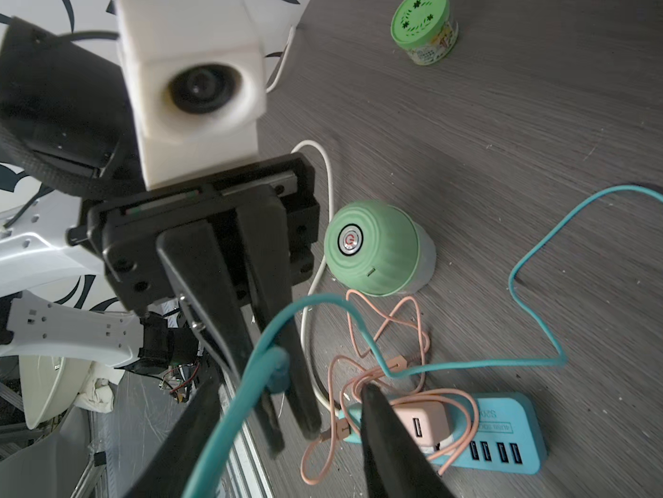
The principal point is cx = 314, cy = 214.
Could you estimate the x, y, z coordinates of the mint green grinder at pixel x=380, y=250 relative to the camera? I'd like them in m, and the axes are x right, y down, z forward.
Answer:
(0.069, 0.028, 0.279)
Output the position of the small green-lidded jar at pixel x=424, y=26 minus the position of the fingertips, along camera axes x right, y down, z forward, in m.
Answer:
(0.140, -0.255, 0.270)
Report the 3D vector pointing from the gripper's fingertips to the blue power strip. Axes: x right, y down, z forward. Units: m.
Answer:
(0.162, 0.120, 0.156)
